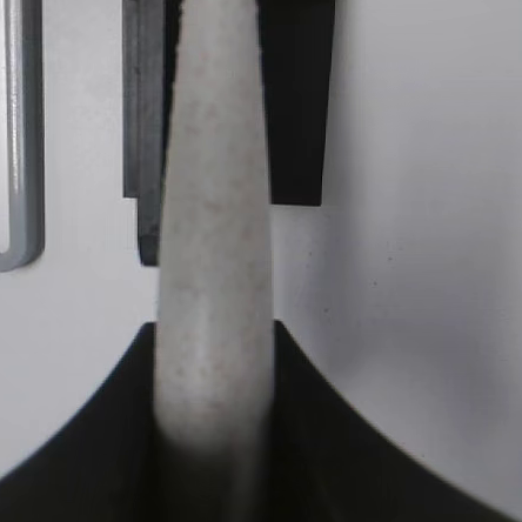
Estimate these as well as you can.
Prompt: I want to know the distance between the gripper fingertips and the pale speckled knife handle located at (215, 222). (in millimeters) Roughly is fine.
Response: 51 millimetres from the fingertips.

